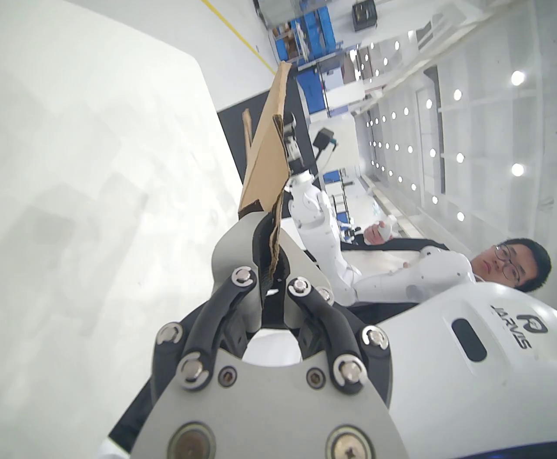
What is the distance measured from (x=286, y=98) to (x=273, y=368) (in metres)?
1.276

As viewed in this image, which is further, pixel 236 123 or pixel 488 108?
pixel 488 108

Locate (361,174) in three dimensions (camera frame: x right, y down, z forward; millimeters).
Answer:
(3312, -2149, 7574)

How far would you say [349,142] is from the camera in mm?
1103

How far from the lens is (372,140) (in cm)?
739.8

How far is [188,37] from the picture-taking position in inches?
69.11

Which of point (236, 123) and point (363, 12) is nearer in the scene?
point (236, 123)

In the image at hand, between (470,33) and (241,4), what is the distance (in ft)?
17.518

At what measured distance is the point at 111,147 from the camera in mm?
331

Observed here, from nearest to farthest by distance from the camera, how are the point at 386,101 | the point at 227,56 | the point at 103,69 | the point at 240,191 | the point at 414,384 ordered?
the point at 414,384
the point at 103,69
the point at 240,191
the point at 227,56
the point at 386,101

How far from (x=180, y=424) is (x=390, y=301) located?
0.646 m

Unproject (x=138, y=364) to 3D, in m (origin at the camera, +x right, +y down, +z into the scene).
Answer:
(-0.206, 0.204, 0.306)

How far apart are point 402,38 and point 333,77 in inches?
80.24

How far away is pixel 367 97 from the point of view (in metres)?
6.698

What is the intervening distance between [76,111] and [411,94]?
822.5 cm

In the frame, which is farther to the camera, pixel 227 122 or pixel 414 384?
pixel 227 122

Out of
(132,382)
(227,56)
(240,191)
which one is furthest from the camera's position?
(227,56)

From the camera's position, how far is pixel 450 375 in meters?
0.245

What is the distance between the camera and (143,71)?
41.5 cm

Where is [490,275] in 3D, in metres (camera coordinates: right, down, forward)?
(0.730, 0.144, 0.642)

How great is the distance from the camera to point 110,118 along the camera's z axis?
334 millimetres

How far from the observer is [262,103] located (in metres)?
1.129

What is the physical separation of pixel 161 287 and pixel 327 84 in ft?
25.219
